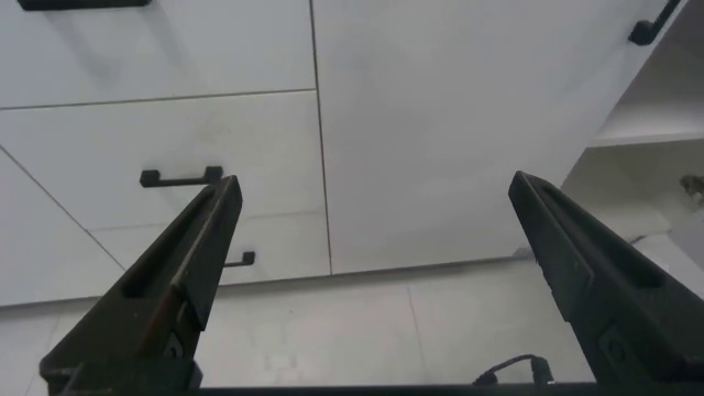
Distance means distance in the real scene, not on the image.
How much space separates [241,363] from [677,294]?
79.6cm

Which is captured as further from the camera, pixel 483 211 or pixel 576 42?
pixel 483 211

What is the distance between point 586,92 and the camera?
46.6 centimetres

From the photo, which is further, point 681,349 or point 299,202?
point 299,202

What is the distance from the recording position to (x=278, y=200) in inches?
22.02

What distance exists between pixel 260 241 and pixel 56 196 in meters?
0.30

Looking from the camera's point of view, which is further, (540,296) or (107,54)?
(540,296)

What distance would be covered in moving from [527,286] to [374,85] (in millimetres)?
679

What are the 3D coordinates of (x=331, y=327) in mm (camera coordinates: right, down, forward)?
(-45, 275, 792)

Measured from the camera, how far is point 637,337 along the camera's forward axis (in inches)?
2.85

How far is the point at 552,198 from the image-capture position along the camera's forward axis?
109 mm

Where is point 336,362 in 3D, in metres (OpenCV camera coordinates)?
(-0.033, 0.334, 0.749)

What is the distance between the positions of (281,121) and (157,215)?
266mm

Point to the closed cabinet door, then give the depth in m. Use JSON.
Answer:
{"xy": [441, 121], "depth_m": 0.474}

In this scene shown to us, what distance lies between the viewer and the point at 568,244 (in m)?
0.09

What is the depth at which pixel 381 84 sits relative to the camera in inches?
16.50

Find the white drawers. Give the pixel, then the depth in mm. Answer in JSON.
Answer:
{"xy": [165, 131], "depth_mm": 437}

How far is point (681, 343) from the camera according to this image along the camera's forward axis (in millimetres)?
65

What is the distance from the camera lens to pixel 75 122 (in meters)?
0.41
